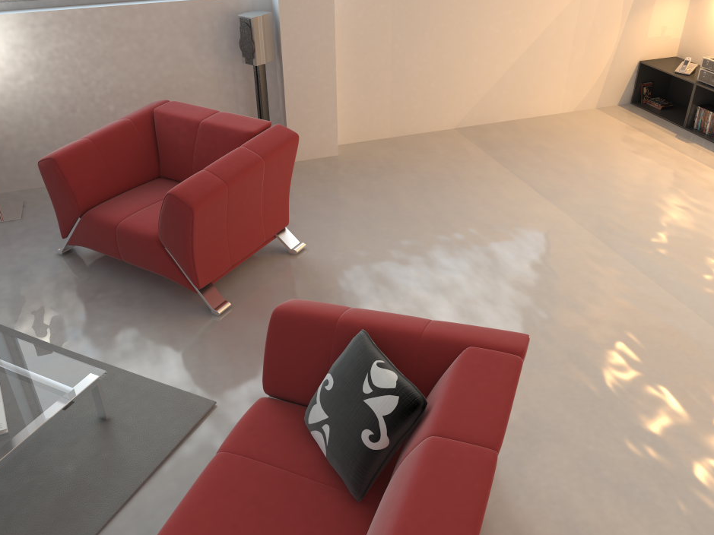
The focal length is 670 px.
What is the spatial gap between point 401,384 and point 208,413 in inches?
48.3

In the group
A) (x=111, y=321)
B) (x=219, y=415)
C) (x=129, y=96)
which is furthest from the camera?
(x=129, y=96)

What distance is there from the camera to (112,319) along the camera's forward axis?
3.54m

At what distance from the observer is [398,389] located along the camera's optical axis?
2057 mm

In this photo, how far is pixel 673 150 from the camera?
17.6 feet

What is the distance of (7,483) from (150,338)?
97 cm

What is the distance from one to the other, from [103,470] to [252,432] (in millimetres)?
775

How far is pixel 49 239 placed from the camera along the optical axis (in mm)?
4257

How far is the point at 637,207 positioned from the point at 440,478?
11.2 feet

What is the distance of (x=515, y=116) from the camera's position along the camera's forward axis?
5951 millimetres

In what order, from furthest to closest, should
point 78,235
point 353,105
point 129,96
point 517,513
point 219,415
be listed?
point 353,105 → point 129,96 → point 78,235 → point 219,415 → point 517,513

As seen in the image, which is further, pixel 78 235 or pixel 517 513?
pixel 78 235

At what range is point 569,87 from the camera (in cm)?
599

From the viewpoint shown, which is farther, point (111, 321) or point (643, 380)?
point (111, 321)

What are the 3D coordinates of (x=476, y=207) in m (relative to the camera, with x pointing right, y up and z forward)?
(0.81, 0.41, 4.57)

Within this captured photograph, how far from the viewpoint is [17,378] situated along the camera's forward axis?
273 cm

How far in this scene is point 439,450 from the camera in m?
1.82

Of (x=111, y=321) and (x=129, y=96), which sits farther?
(x=129, y=96)

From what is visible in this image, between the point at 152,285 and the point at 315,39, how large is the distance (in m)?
2.18

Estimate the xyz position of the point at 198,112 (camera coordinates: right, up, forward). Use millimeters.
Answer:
(-958, 937, 4062)

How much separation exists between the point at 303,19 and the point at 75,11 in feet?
4.91

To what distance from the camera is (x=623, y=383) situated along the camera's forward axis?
310 cm

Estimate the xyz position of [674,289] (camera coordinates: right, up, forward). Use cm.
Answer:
(175, -12, 373)
